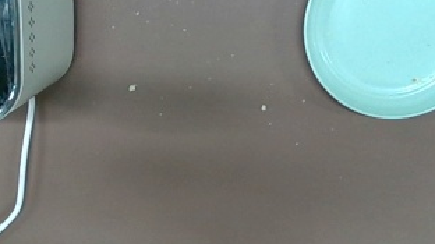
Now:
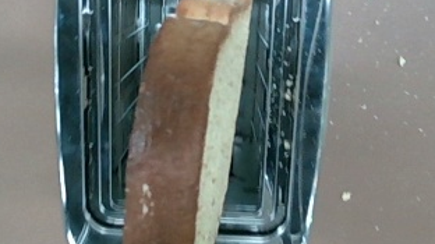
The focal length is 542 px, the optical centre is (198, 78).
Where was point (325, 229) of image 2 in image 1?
[118, 116]
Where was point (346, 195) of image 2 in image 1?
[132, 88]
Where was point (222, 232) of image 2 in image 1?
out of view
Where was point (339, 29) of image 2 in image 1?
out of view
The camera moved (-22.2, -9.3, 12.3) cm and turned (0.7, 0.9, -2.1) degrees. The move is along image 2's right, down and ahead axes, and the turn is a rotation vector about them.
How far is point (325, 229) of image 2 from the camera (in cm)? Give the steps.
Same point in image 1: (118, 116)
Lens distortion: small
With the camera's turn undone = (118, 116) rotated by (-0.7, -0.9, 2.1) degrees = (108, 120)
Disparity in x = 108 − 325 = -217 px
Pixels from centre = 108 − 198 = -90 px
Depth = (focal length × move right − pixels from centre × move ahead) / disparity = (542 × (-22.2) − (-90) × 12.3) / (-217) = (-12032.4 − (-1107)) / (-217) = -10925.4 / (-217) = 50.3 cm
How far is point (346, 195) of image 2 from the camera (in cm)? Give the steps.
Same point in image 1: (132, 88)
Lens distortion: small
With the camera's turn undone = (132, 88) rotated by (-0.7, -0.9, 2.1) degrees = (123, 92)
Disparity in x = 123 − 346 = -223 px
Pixels from centre = 123 − 198 = -75 px
Depth = (focal length × move right − pixels from centre × move ahead) / disparity = (542 × (-22.2) − (-75) × 12.3) / (-223) = (-12032.4 − (-922.5)) / (-223) = -11109.9 / (-223) = 49.8 cm
